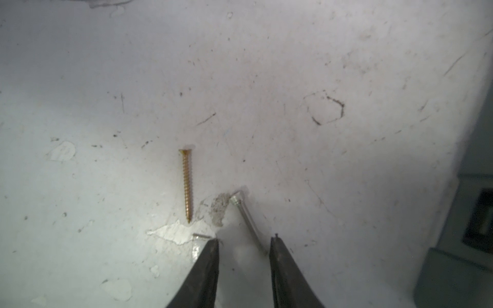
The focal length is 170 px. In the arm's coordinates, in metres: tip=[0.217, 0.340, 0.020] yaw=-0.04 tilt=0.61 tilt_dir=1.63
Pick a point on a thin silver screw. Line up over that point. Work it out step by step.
Thin silver screw: at (248, 221)
Going straight down, the gripper lands at: (241, 244)
Gap right in the picture ~ 0.004 m
Gap up in the picture ~ 0.012 m
Picture right, in the arm's axes = (cos(yaw), sin(yaw)) = (cos(-0.04), sin(-0.04)) = (0.999, -0.040)
Picture up, in the arm's axes = (-sin(yaw), cos(yaw)) = (0.040, 0.999)
Move = gap right * picture right + gap up * picture up = 0.004 * (0.999, -0.040) + 0.012 * (0.040, 0.999) = (0.004, 0.012) m
Goal = tip + move = (0.217, 0.340) + (0.004, 0.012) = (0.221, 0.352) m
Length of the move = sqrt(0.004**2 + 0.012**2) = 0.013 m
Lined up before moving (within 0.02 m)? 0.013 < 0.02, so yes
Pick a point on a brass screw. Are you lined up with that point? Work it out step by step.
Brass screw: at (187, 183)
Going straight down, the gripper lands at: (241, 244)
Gap right in the picture ~ -0.030 m
Gap up in the picture ~ 0.032 m
Picture right, in the arm's axes = (cos(yaw), sin(yaw)) = (cos(-0.04), sin(-0.04)) = (0.999, -0.040)
Picture up, in the arm's axes = (-sin(yaw), cos(yaw)) = (0.040, 0.999)
Move = gap right * picture right + gap up * picture up = -0.030 * (0.999, -0.040) + 0.032 * (0.040, 0.999) = (-0.029, 0.033) m
Goal = tip + move = (0.217, 0.340) + (-0.029, 0.033) = (0.188, 0.373) m
Length of the move = sqrt((-0.029)**2 + 0.033**2) = 0.044 m
Lined up (within 0.02 m)? 0.044 >= 0.02, so no
